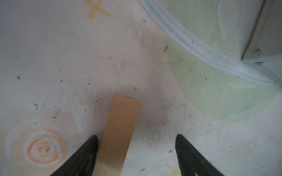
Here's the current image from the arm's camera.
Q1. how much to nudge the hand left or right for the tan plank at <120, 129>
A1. Left: 1.4 centimetres.

